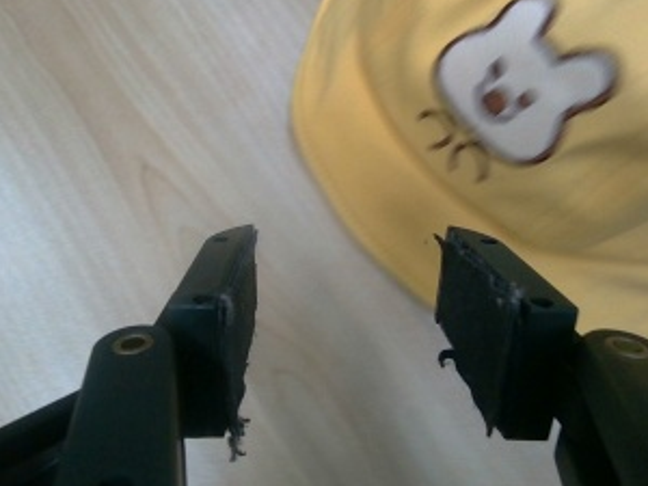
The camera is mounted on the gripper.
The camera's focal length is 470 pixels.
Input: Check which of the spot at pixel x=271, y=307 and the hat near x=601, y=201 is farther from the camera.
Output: The spot at pixel x=271, y=307.
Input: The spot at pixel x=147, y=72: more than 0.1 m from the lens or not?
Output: Yes.
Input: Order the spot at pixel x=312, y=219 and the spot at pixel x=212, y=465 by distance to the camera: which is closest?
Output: The spot at pixel x=212, y=465.
